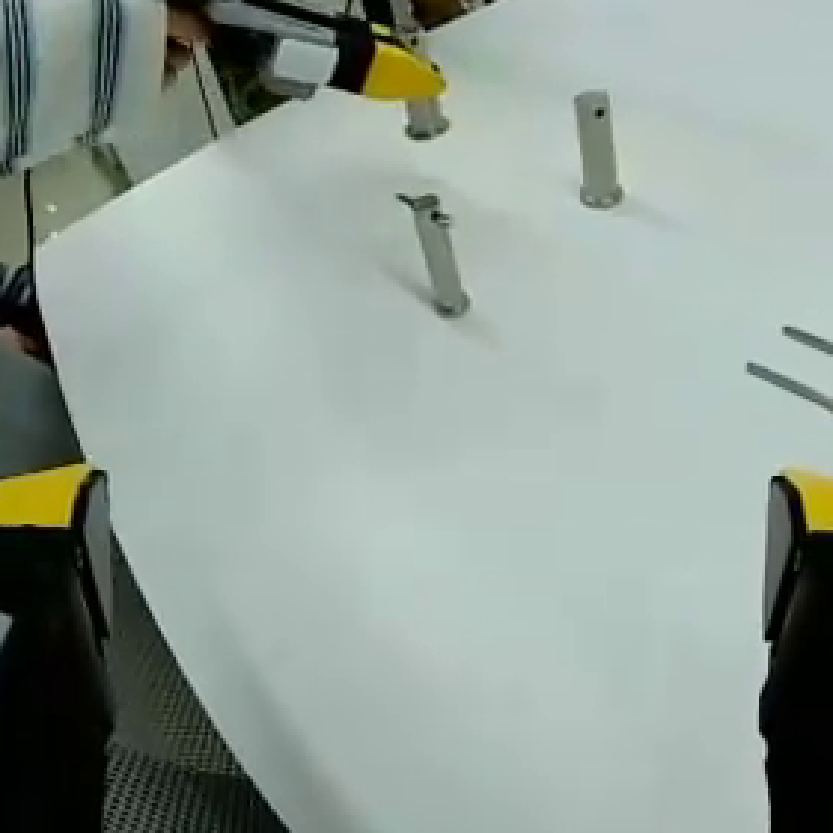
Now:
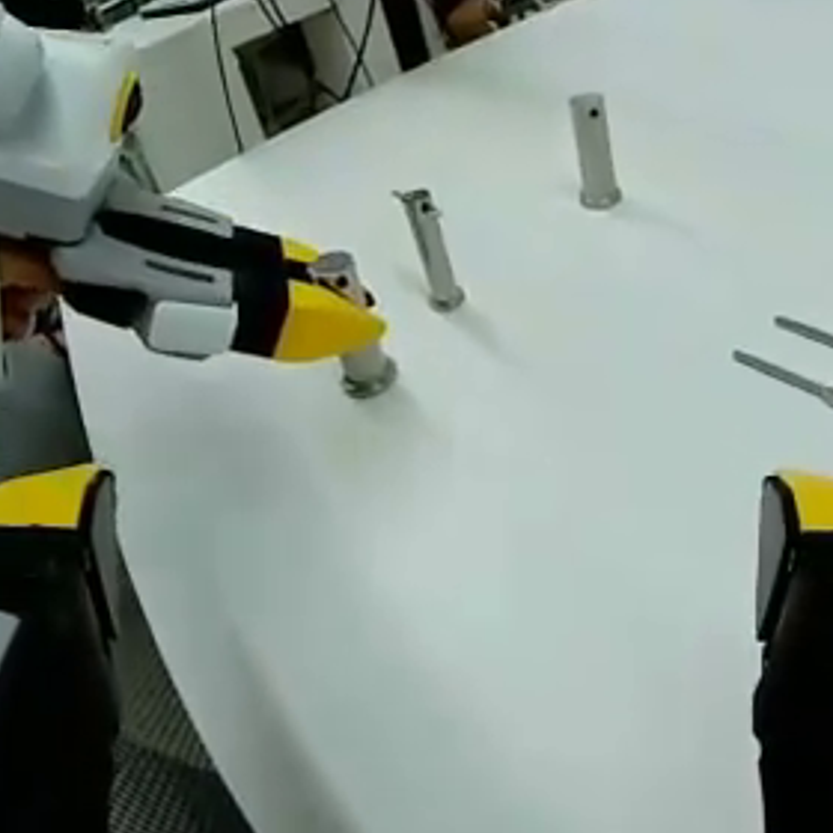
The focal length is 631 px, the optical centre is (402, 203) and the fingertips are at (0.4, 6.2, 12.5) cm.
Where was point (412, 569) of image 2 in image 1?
[414, 571]
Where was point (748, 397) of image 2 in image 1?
[759, 408]
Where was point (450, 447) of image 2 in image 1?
[457, 452]
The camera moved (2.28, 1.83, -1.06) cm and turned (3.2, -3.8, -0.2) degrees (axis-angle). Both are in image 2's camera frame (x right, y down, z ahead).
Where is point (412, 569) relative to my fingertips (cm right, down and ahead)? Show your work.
Match in image 1: (414, 571)
Lens distortion: too large to triangulate
Depth by eye ~ 19.0 cm
Right of the camera ~ 0.3 cm
Down from the camera ~ 12.5 cm
Offset = (right, down, depth) - fingertips = (0.3, 12.5, 19.0) - (0.4, 6.2, 12.5) = (-0.1, 6.3, 6.5) cm
Between the fingers? no
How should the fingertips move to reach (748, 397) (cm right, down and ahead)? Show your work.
Match in image 1: (759, 408)
Lens distortion: too large to triangulate
Depth by eye ~ 20.8 cm
Right of the camera ~ 13.3 cm
Down from the camera ~ 7.4 cm
Offset = (right, down, depth) - fingertips = (13.3, 7.4, 20.8) - (0.4, 6.2, 12.5) = (12.9, 1.2, 8.3) cm
Between the fingers? no
